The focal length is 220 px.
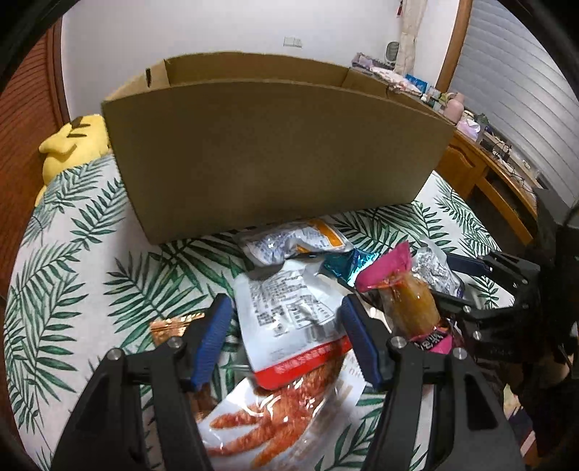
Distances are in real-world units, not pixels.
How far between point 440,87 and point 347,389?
2.129 meters

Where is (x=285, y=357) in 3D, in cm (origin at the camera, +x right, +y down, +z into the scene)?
(-0.1, 6.0, 10.4)

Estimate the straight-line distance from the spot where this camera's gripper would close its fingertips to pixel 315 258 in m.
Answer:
0.038

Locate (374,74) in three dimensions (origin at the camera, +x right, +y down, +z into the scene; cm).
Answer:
(72.5, -138.5, 137.0)

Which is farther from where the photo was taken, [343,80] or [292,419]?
[343,80]

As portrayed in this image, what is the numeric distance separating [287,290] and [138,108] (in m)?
0.131

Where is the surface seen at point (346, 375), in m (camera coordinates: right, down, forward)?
(0.037, 0.085, 0.119)

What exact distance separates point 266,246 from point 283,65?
29.5 centimetres

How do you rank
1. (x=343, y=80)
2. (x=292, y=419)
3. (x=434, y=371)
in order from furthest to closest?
(x=343, y=80) > (x=292, y=419) > (x=434, y=371)

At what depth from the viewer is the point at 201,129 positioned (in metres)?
0.104

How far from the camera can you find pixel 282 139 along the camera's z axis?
0.129 meters

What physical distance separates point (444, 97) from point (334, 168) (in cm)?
191.0

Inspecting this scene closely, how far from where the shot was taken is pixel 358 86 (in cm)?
28.8

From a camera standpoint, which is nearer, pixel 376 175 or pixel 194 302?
pixel 194 302

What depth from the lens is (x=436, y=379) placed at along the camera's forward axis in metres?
0.061

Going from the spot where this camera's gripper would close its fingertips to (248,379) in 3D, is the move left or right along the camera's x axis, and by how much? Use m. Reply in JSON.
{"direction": "left", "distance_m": 0.022}

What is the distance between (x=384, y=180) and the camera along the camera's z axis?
0.202 metres

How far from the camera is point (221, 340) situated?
0.098 m

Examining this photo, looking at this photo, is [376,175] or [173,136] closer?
[173,136]

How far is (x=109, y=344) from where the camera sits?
0.106m

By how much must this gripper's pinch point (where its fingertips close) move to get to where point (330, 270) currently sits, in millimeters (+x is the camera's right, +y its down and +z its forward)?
(30, -14, 22)

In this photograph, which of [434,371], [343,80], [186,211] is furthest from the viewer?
[343,80]

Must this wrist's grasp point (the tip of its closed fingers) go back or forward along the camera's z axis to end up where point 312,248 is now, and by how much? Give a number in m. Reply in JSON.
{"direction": "forward", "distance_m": 0.027}

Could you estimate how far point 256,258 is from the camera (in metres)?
0.155

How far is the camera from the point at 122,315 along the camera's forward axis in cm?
12.2

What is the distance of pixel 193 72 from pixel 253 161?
0.238 metres

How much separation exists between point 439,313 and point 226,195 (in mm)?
193
